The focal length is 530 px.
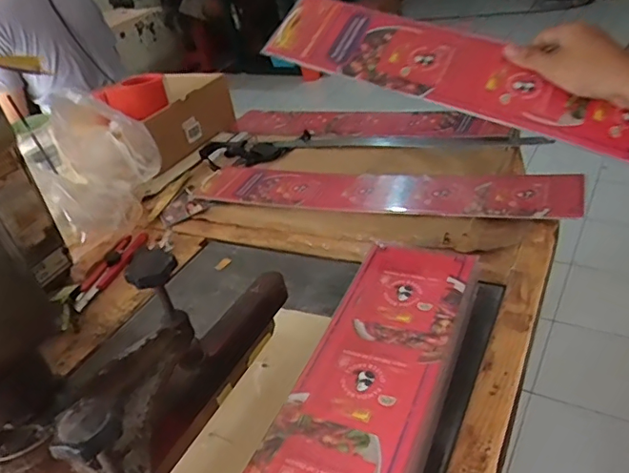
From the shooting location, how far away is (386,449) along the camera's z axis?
1.227 ft

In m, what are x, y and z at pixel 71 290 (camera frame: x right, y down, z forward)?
(-0.314, 0.070, 0.685)

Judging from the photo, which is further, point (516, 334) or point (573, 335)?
point (573, 335)

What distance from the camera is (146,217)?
0.830 m

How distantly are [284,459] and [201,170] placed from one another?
637mm

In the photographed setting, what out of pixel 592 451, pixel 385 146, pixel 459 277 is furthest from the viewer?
pixel 592 451

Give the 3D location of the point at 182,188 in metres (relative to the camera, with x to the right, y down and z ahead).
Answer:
(-0.220, -0.080, 0.881)

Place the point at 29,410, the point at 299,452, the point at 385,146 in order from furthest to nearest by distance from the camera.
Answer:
1. the point at 385,146
2. the point at 299,452
3. the point at 29,410

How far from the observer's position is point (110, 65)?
1.837 metres

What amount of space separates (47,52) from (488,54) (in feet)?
5.119

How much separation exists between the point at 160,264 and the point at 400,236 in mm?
365

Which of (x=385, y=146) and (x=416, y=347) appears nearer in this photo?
(x=416, y=347)

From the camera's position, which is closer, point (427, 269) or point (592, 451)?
point (427, 269)

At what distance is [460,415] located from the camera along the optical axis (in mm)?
445

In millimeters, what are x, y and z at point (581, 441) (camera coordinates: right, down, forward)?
(681, 521, 1349)

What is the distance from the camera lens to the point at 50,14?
1.698 m

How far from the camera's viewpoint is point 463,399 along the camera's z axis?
45.7 centimetres

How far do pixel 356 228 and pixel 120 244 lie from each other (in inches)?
13.43

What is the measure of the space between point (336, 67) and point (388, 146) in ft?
1.056

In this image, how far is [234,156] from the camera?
3.028 ft

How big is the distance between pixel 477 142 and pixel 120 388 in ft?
2.274

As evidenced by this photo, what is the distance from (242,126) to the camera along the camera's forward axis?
1085mm

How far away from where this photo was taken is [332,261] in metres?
0.656
